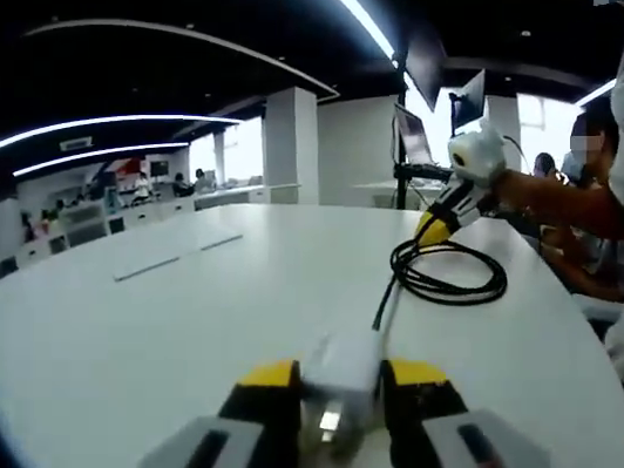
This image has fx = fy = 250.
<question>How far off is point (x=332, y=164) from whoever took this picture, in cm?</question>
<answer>529.4 centimetres</answer>
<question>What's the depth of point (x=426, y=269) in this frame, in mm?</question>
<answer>292 millimetres</answer>
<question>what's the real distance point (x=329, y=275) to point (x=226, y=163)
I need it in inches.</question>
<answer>252.4 inches</answer>
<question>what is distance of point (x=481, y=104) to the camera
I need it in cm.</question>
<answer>106.6 centimetres</answer>
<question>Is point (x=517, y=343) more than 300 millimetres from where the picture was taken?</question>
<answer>no</answer>
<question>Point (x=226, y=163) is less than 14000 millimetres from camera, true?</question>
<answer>yes</answer>
